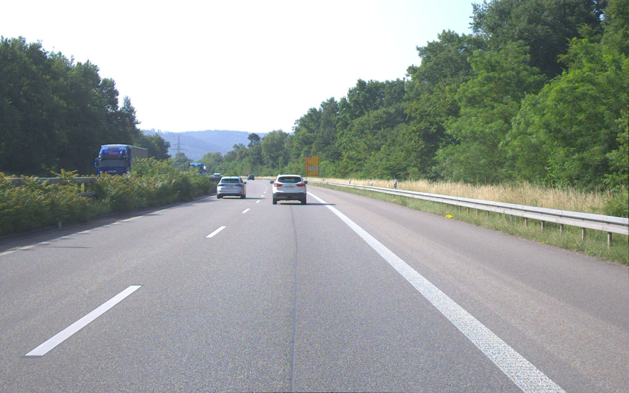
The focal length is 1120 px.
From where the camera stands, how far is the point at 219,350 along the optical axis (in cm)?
989

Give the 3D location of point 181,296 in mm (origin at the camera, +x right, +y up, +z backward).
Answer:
(-1637, -1297, -14067)

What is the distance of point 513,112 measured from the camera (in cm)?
6945

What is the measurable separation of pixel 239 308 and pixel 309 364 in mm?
3721

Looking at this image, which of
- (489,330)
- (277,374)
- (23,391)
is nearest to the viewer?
(23,391)

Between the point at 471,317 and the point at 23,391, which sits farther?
the point at 471,317

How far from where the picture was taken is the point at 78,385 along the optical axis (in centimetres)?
808

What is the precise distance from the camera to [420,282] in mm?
16273

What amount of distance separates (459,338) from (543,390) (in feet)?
8.52

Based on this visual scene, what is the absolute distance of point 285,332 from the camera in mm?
10924

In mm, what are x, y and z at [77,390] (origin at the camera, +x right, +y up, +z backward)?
(-1666, -1396, -7961)

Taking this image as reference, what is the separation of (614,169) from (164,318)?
4137 centimetres

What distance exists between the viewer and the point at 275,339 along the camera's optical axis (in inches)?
410

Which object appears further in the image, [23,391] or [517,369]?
[517,369]

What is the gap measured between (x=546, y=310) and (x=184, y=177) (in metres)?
51.3

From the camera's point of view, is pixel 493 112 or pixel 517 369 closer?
pixel 517 369

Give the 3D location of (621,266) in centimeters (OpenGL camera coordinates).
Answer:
(543, -129, -1968)

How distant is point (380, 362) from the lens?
9.30 metres

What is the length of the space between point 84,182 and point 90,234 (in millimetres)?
9134

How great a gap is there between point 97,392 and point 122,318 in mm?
4130

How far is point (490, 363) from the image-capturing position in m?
9.35

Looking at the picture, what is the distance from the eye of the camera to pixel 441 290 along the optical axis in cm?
1512

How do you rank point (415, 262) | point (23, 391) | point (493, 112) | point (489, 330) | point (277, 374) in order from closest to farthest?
point (23, 391) < point (277, 374) < point (489, 330) < point (415, 262) < point (493, 112)
